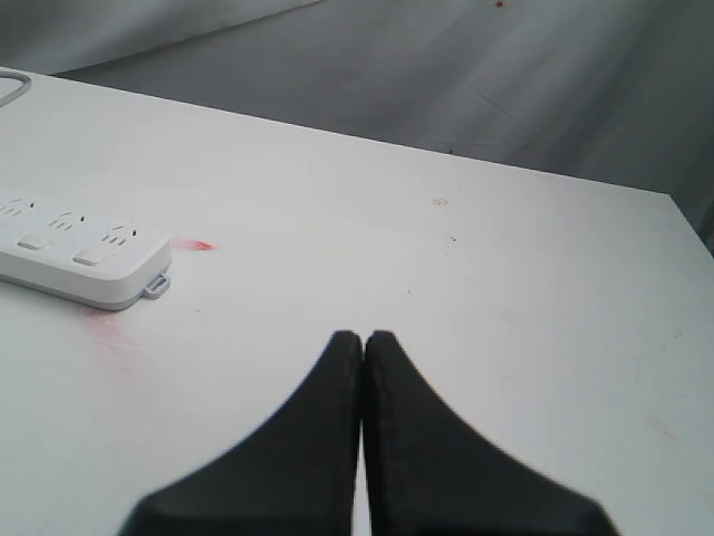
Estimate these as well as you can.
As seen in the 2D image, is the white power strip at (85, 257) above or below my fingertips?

above

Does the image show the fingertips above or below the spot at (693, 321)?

below

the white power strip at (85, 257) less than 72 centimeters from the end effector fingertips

yes

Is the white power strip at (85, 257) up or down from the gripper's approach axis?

down

